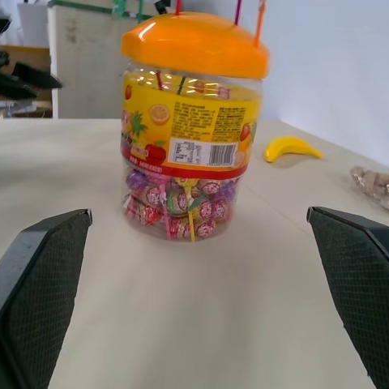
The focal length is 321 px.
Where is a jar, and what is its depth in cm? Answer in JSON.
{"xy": [189, 129], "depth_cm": 27.4}
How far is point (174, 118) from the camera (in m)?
0.27
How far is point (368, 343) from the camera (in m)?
0.07
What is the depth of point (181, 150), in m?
0.28
